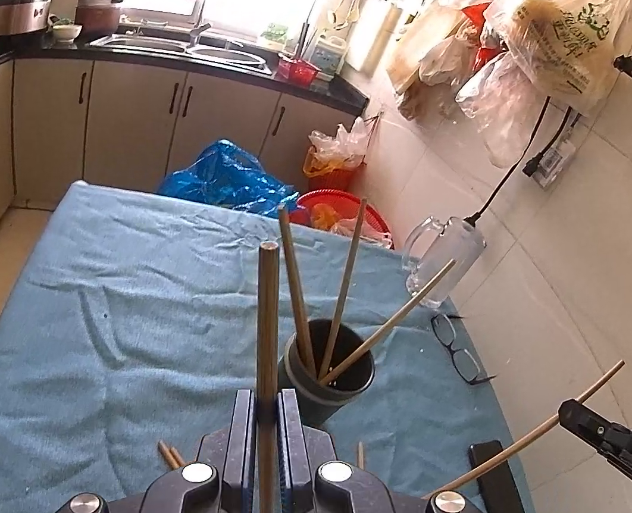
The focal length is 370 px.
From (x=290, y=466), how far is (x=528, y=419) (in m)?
0.697

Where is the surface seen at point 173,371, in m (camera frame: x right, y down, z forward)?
(-0.142, 0.114, 0.334)

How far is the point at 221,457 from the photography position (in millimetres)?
80

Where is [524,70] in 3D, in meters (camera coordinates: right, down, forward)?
(0.416, -0.374, 0.566)

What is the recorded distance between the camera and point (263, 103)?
1329 millimetres

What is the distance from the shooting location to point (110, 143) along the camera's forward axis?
1260 mm

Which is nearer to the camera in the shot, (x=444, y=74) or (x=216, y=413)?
(x=216, y=413)

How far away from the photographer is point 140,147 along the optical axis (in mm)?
1308

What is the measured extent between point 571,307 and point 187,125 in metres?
1.358

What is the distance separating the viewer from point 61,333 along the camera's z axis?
0.304 meters

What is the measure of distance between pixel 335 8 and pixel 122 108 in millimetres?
1092

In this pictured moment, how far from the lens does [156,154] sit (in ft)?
4.437

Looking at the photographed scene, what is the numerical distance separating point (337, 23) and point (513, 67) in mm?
1189

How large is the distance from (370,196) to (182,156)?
76.0 cm

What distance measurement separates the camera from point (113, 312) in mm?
354

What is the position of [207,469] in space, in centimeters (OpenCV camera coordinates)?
(-2.4, 4.9, 7.1)

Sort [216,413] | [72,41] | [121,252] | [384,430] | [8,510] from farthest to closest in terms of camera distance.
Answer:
[72,41], [121,252], [384,430], [216,413], [8,510]

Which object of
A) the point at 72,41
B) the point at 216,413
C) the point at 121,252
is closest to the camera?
the point at 216,413

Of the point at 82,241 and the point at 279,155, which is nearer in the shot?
the point at 82,241

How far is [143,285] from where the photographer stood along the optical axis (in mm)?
402

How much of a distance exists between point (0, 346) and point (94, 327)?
109 millimetres

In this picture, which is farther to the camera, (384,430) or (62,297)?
(384,430)

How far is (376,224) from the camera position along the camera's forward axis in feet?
3.497
